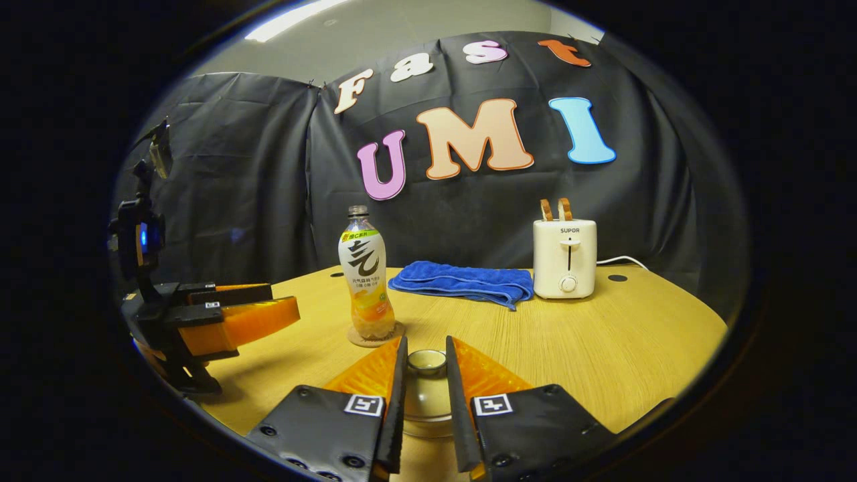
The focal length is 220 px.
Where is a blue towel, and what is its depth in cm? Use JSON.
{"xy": [501, 286], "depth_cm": 41.5}
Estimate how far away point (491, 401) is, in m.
0.06
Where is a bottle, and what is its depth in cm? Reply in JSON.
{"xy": [361, 250], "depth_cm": 23.6}
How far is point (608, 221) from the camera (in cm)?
47.2
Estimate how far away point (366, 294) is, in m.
0.25
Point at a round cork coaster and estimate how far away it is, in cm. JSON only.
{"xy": [355, 339], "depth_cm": 28.4}
